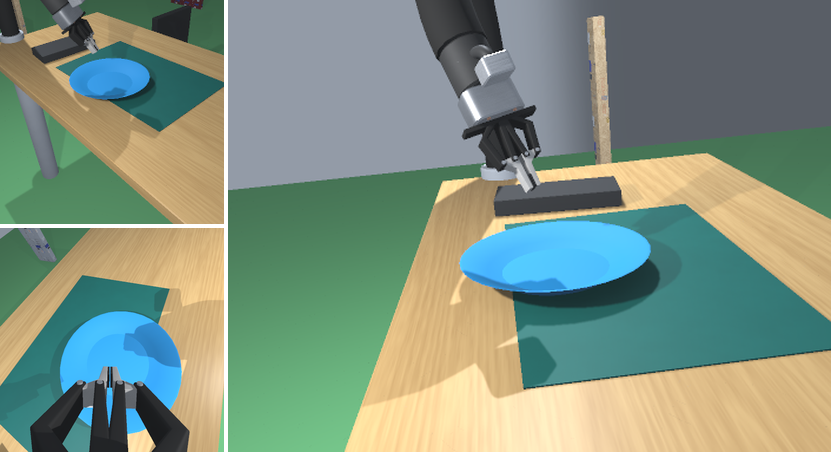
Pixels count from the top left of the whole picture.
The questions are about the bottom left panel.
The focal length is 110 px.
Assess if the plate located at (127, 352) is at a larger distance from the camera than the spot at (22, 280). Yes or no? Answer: no
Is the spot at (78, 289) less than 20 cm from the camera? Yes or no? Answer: no
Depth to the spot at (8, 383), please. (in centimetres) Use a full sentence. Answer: In this image, the depth of the spot at (8, 383) is roughly 23.0 cm.
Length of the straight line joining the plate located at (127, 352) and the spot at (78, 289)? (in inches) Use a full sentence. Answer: The actual distance between the plate located at (127, 352) and the spot at (78, 289) is close to 9.7 in.
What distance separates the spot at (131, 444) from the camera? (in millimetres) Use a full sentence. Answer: The spot at (131, 444) sits 164 mm from the camera.
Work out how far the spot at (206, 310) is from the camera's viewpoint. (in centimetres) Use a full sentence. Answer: The distance between the lens and the spot at (206, 310) is 23.7 cm.
